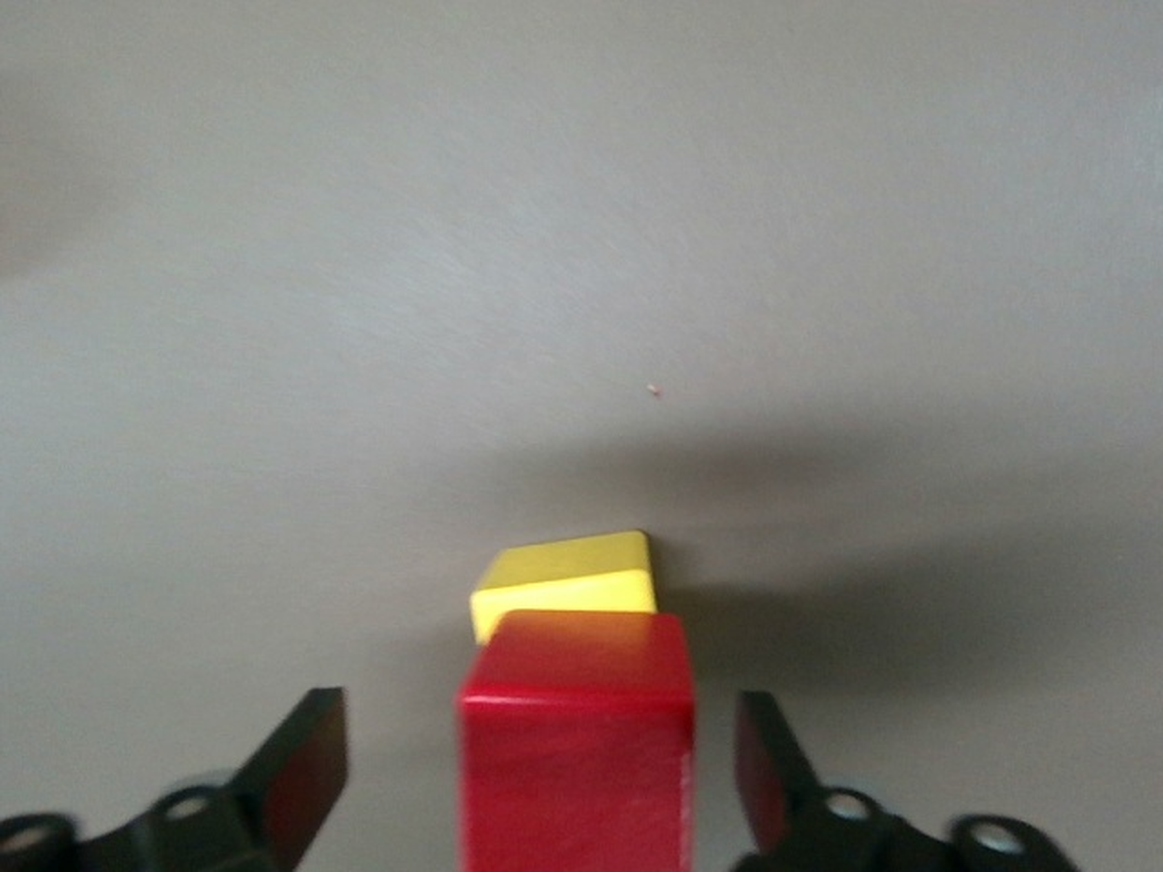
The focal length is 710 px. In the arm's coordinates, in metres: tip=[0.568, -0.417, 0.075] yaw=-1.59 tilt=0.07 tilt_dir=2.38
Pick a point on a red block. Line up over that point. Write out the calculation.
Red block: pixel (578, 736)
Where the gripper would land: (542, 710)
Gap right in the image ≈ 0.010 m
Gap up in the image ≈ 0.004 m
Image right, in the arm's axes = (cos(yaw), sin(yaw)) = (cos(-1.59), sin(-1.59)) = (-0.019, -1.000)
Image up, in the arm's axes = (-sin(yaw), cos(yaw)) = (1.000, -0.019)
Move = gap right × image right + gap up × image up = 0.010 × (-0.019, -1.000) + 0.004 × (1.000, -0.019) = (0.004, -0.010) m
New position = tip + move = (0.568, -0.417) + (0.004, -0.010) = (0.572, -0.427) m
Length of the move = √(0.004² + (-0.010)²) = 0.011 m
Lined up already (within 0.02 m)? 0.011 < 0.02, so yes
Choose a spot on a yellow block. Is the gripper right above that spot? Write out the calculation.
Yellow block: pixel (567, 578)
Where the gripper would land: (542, 710)
Gap right in the image ≈ 0.004 m
Gap up in the image ≈ 0.018 m
Image right, in the arm's axes = (cos(yaw), sin(yaw)) = (cos(-1.59), sin(-1.59)) = (-0.019, -1.000)
Image up, in the arm's axes = (-sin(yaw), cos(yaw)) = (1.000, -0.019)
Move = gap right × image right + gap up × image up = 0.004 × (-0.019, -1.000) + 0.018 × (1.000, -0.019) = (0.018, -0.004) m
New position = tip + move = (0.568, -0.417) + (0.018, -0.004) = (0.586, -0.421) m
Length of the move = √(0.018² + (-0.004)²) = 0.018 m
Lined up (within 0.02 m)? 0.018 < 0.02, so yes
